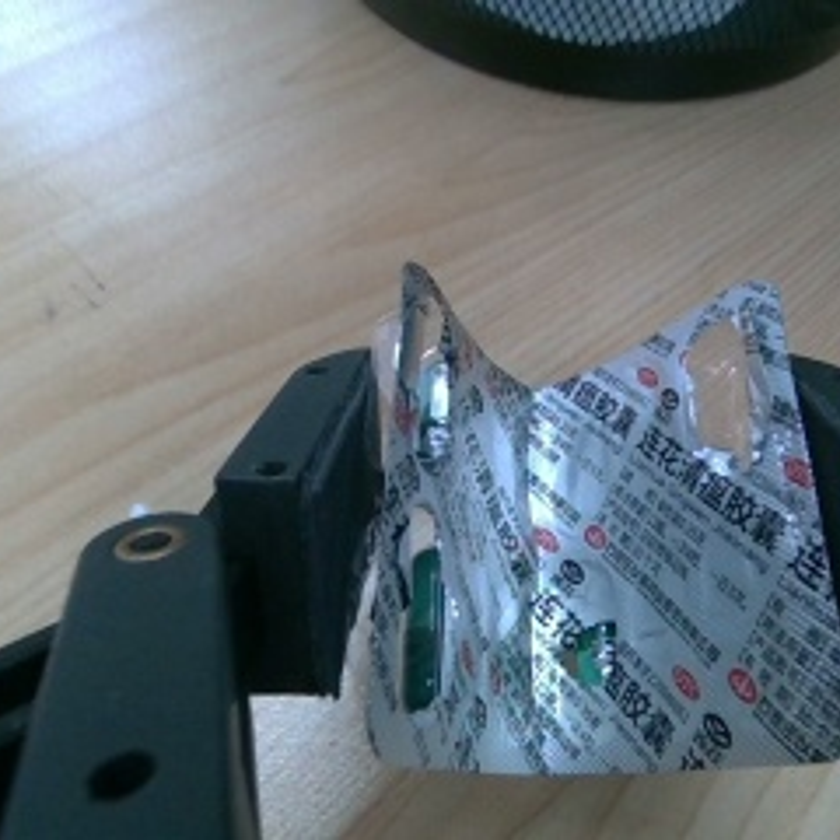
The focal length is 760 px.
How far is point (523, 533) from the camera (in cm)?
9.6
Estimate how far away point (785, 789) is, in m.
0.127
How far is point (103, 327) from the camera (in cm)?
16.0
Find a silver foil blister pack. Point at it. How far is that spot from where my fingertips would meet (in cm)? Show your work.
Where the fingertips would meet: pixel (589, 433), depth: about 11.2 cm
Silver foil blister pack: pixel (607, 621), depth: about 9.1 cm
Ahead = object depth - fingertip depth = 9.1 - 11.2 = -2.1 cm
Right of the fingertips: about 0.0 cm
Down from the fingertips: about 2.2 cm
Distance = sqrt(ahead^2 + right^2 + down^2) = sqrt((-2.1)^2 + 0.0^2 + 2.2^2) = 3.0 cm
